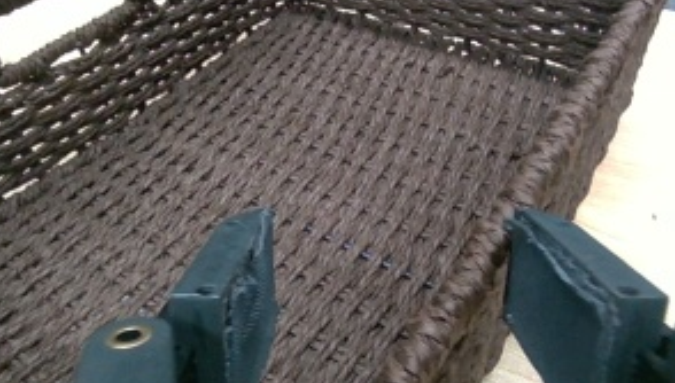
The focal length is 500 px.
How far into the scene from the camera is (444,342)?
0.273ft

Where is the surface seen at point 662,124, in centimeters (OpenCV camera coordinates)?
(19.7, -4.0, 29.9)

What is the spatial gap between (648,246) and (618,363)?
0.675ft

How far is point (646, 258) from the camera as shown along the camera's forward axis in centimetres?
23.6

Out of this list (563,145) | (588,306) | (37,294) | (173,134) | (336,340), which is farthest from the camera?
(173,134)

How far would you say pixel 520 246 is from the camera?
9.3 cm

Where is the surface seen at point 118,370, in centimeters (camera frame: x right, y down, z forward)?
(-2.6, 2.2, 6.0)

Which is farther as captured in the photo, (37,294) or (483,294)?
(37,294)

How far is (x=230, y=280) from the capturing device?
0.075 metres

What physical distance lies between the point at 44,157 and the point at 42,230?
0.155 ft

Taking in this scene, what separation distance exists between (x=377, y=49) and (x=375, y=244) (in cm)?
16.7

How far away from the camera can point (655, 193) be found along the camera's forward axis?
26.3 cm

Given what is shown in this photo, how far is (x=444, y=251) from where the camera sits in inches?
9.07

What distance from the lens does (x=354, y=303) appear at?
21.6 cm

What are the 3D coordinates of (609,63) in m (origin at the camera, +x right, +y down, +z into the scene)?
(0.087, -0.041, 0.158)

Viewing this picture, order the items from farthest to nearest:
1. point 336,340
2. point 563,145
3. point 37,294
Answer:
point 37,294 → point 336,340 → point 563,145

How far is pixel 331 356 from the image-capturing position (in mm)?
200

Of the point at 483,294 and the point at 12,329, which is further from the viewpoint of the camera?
the point at 12,329

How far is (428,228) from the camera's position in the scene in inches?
9.50

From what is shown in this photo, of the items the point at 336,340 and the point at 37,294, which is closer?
the point at 336,340

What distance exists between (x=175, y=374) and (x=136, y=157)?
0.256 m

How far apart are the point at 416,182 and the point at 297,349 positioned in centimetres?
10.8

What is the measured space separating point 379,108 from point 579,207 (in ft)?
0.414
